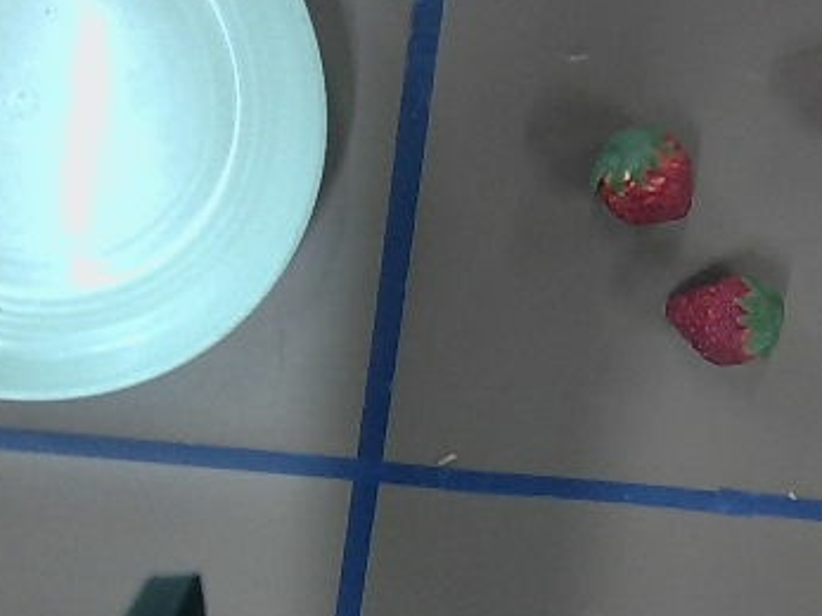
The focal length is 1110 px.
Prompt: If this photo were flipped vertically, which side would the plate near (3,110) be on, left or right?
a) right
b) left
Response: b

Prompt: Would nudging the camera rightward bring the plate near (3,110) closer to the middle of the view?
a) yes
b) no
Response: b

